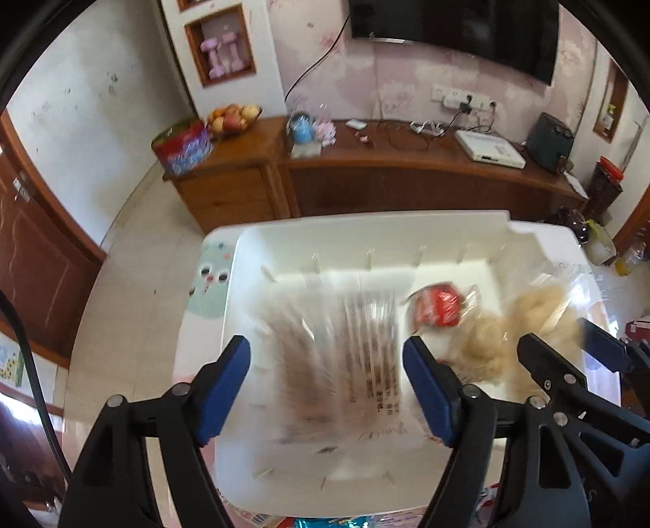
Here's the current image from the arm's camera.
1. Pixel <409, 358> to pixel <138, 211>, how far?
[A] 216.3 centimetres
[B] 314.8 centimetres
A
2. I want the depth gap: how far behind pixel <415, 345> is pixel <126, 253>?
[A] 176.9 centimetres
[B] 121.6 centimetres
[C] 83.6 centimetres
B
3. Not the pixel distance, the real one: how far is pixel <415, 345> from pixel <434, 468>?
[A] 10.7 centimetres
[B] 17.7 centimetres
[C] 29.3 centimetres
B
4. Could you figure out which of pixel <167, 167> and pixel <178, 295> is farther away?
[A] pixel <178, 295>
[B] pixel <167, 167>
A
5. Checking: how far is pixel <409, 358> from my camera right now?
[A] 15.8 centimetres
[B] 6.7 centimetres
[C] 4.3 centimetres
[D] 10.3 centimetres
D
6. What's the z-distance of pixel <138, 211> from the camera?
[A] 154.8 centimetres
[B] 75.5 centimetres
A
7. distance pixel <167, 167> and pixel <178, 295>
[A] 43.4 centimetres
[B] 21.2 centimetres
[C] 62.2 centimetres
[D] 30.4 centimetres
C
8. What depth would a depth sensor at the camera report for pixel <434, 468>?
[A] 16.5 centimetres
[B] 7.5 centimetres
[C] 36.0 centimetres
A
